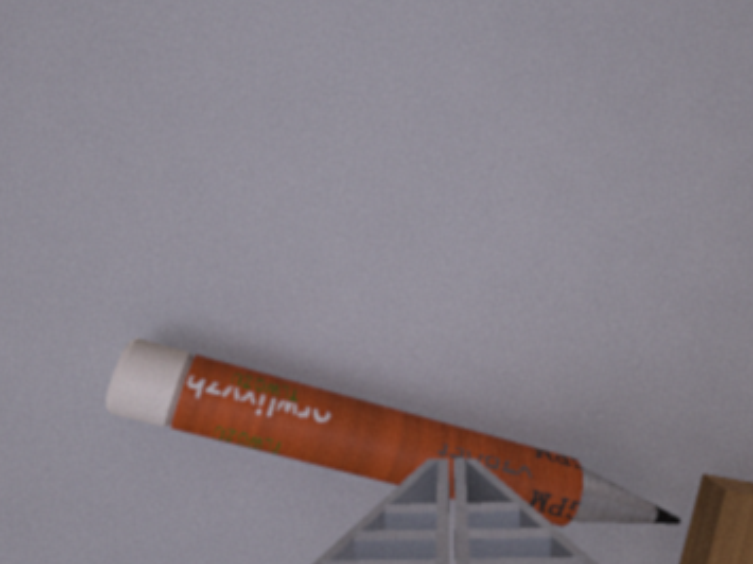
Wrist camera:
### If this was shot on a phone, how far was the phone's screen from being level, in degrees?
About 9 deg.

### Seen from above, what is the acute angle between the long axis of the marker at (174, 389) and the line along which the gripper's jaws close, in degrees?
About 20 deg.

